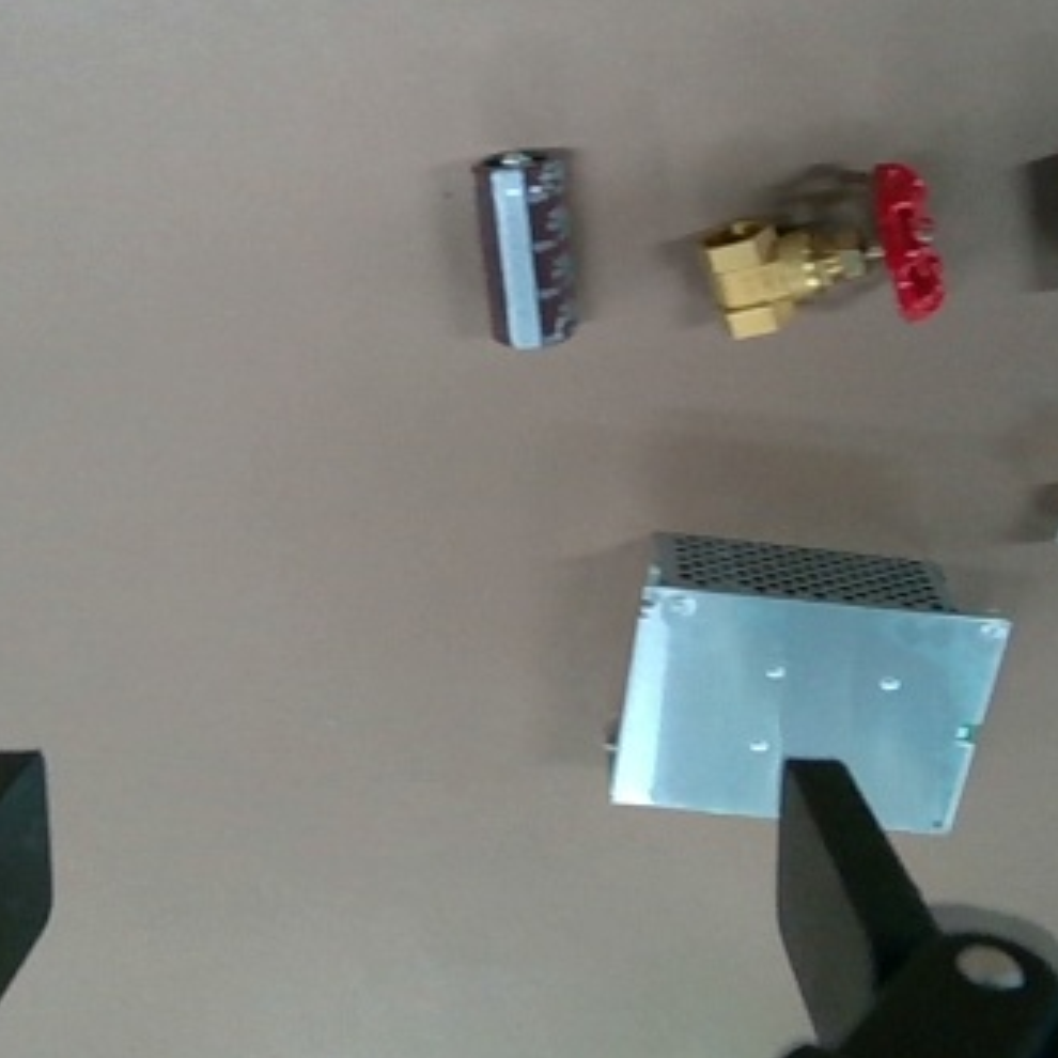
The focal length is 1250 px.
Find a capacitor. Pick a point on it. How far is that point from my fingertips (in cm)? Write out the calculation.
Where the fingertips would meet: pixel (413, 826), depth ≈ 16.4 cm
Capacitor: pixel (527, 216), depth ≈ 40.0 cm
Forward = object depth − fingertip depth = 40.0 − 16.4 = 23.6 cm
Right of the fingertips ≈ 2.2 cm
Down from the fingertips ≈ -10.7 cm
Total distance = √(forward² + right² + down²) = √(23.6² + 2.2² + (-10.7)²) = 26.0 cm
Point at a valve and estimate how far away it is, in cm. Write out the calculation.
Location: (771, 264)
Edge pixels: (711, 282), (931, 236)
Size in the image = √((931 − 711)² + (282 − 236)²) = 225 px
Physical size ≈ 7.1 cm
Depth = focal length × physical size / size in the image = 1250 × 7.1 / 225 = 39.4 cm
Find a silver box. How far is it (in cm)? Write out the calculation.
Location: (777, 655)
Edge pixels: (633, 666), (987, 705)
Size in the image = √((987 − 633)² + (705 − 666)²) = 356 px
Physical size ≈ 12.9 cm
Depth = focal length × physical size / size in the image = 1250 × 12.9 / 356 = 45.3 cm
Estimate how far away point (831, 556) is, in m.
0.469
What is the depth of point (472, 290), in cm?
44.1
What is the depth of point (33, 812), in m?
0.149
